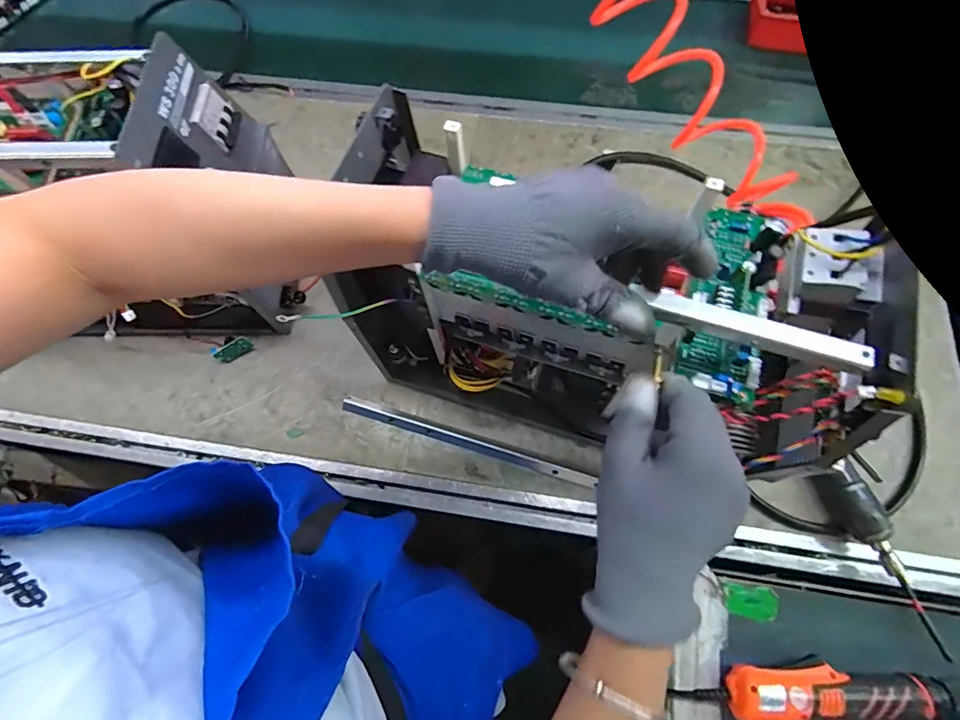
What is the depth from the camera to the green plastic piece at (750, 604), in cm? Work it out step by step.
Edges: (724, 599), (779, 605)
True span across the line of sight ≈ 6.0 cm
Apparent span = sqrt((779 - 724)^2 + (605 - 599)^2) = 55 px
Focal length ≈ 470 px
Depth = focal length * true span / apparent span = 470 * 6.0 / 55 = 51.3 cm
